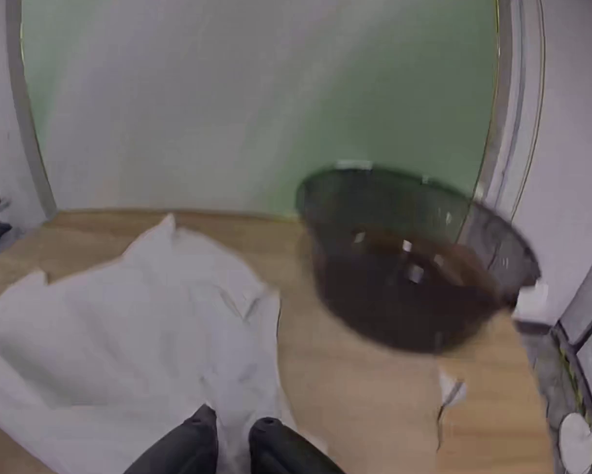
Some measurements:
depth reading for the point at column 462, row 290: 23.5 centimetres.
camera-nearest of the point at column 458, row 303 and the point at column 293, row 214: The point at column 458, row 303.
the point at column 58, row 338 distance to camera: 26.2 centimetres.
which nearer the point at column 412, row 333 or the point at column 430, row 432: The point at column 430, row 432.
